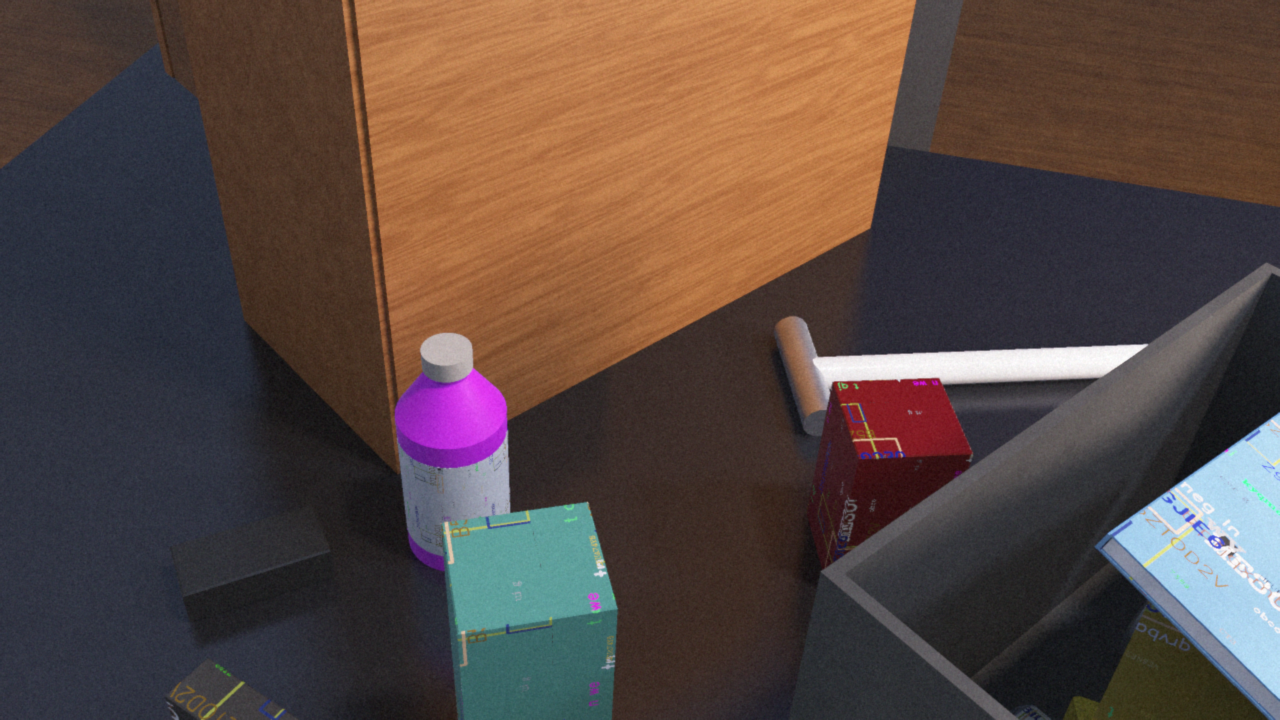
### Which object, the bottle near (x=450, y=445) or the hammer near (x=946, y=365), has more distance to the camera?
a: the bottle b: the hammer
b: the hammer

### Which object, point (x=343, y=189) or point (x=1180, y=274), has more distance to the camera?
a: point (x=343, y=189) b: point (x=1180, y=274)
b: point (x=1180, y=274)

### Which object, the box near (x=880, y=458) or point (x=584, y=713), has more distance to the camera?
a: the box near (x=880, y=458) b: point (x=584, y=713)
a: the box near (x=880, y=458)

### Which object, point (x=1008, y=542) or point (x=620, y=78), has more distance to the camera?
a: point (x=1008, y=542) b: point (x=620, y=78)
b: point (x=620, y=78)

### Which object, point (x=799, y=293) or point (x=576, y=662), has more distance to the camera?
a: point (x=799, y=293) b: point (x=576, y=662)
a: point (x=799, y=293)

